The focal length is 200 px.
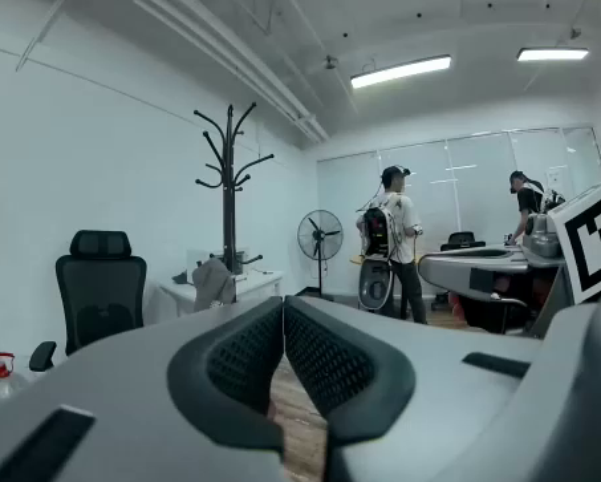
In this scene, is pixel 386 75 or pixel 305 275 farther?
pixel 305 275

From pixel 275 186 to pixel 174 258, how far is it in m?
1.765

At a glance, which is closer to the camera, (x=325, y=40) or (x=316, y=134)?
(x=325, y=40)

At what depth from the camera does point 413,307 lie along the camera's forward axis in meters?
1.946

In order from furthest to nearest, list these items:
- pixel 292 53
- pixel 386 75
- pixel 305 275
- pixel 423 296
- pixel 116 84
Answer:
pixel 305 275 > pixel 423 296 > pixel 292 53 > pixel 386 75 > pixel 116 84

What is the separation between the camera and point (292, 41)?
2036 mm

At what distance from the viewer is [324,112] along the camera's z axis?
3369mm

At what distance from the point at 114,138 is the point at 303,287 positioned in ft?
10.952

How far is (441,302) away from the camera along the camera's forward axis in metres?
2.723

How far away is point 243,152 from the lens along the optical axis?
2.215m

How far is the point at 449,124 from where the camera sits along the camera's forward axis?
2.518 metres

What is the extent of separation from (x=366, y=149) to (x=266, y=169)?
5.954ft

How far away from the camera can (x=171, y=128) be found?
1.356 meters

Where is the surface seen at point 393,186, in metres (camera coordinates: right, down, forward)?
(0.974, -0.533, 1.947)

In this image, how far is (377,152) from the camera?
10.086 ft

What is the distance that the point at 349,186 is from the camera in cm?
334.1

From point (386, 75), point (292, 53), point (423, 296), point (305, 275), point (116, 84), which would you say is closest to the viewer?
point (116, 84)

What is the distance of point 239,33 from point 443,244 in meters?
3.611

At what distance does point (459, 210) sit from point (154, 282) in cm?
384.3

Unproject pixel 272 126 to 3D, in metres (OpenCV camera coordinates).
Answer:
(-0.421, -1.768, 2.766)

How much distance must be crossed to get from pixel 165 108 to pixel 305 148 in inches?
109.00

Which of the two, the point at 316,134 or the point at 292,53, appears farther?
the point at 316,134

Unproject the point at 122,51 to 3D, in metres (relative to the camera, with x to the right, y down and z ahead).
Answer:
(-1.430, -1.445, 0.779)
